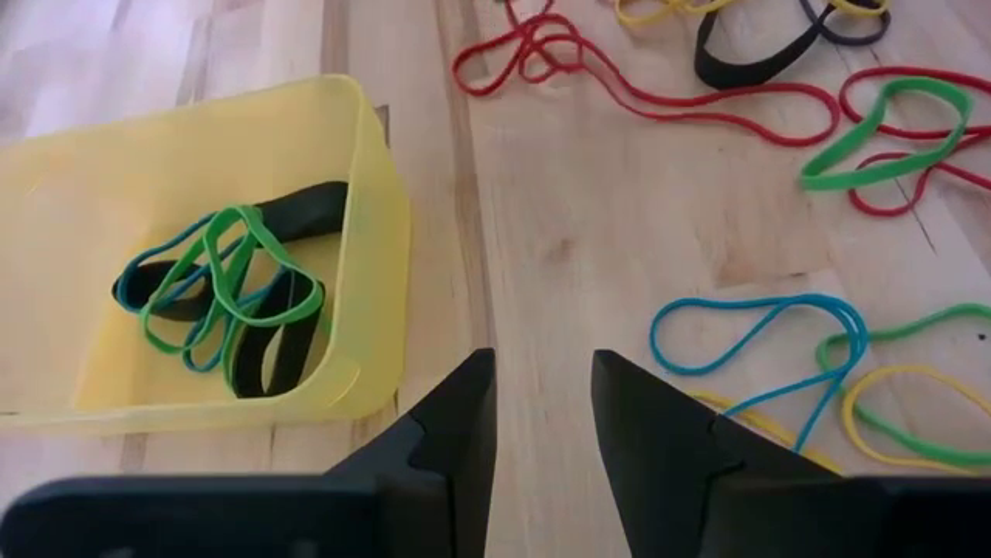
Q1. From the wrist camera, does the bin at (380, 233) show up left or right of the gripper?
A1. left

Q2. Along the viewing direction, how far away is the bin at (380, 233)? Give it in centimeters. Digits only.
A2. 19.0

